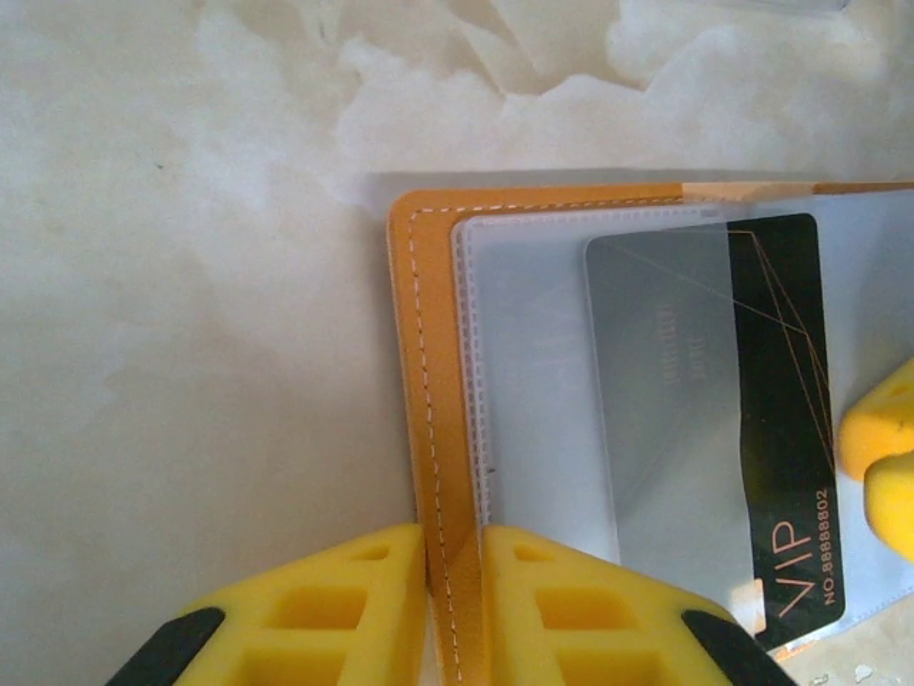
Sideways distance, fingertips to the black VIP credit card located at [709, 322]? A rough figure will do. 2 in to the right
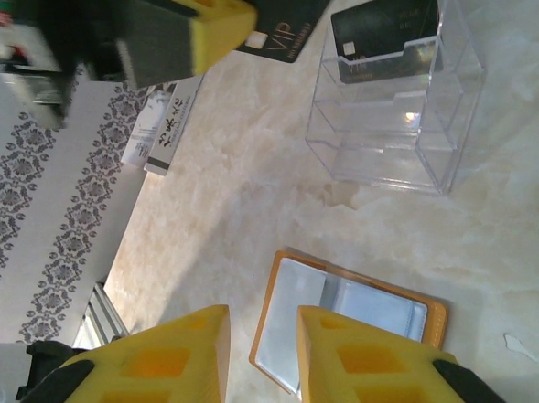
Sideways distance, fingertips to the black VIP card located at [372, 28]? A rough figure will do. 3 in to the right
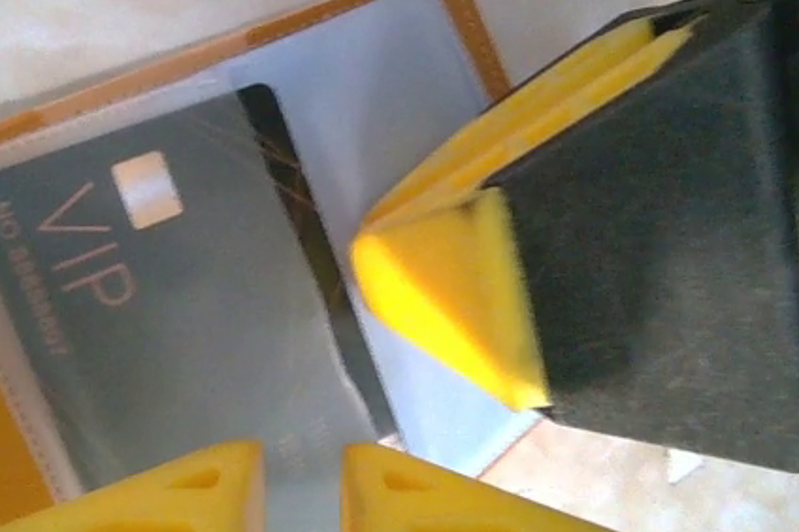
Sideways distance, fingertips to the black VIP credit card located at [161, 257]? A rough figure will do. 1 in to the left
